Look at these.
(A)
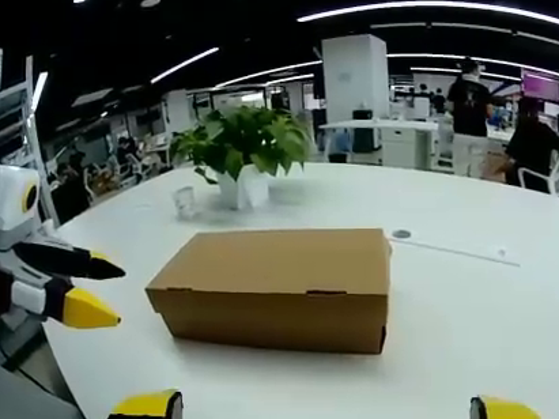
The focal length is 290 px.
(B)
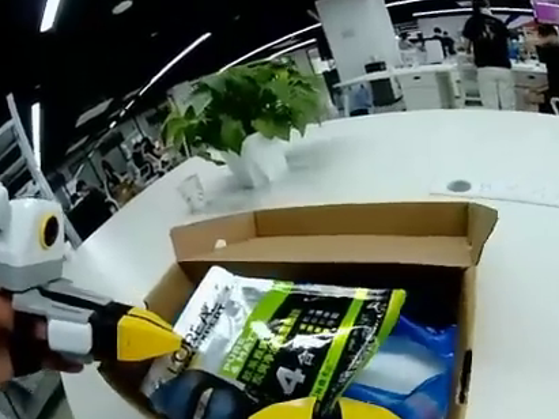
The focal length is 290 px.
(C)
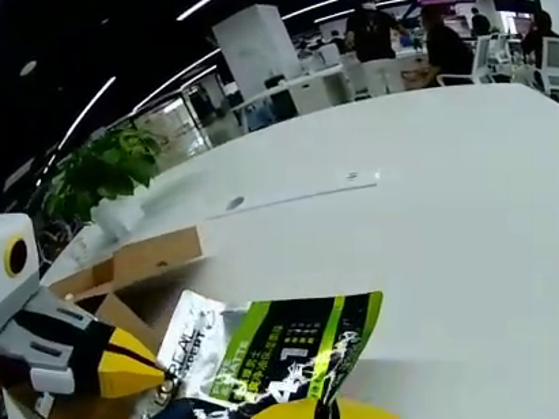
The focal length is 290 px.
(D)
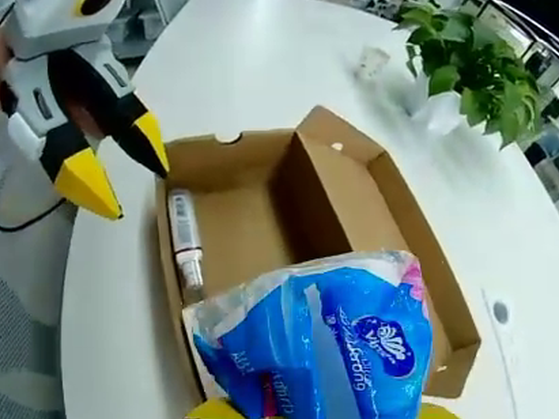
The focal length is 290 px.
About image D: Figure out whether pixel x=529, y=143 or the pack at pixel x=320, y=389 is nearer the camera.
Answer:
pack at pixel x=320, y=389
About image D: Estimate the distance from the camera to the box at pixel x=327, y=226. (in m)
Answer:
0.27
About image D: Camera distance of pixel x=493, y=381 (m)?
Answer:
0.26
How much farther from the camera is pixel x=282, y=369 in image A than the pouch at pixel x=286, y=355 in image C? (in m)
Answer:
0.15
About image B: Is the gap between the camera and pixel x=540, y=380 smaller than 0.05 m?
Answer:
No.
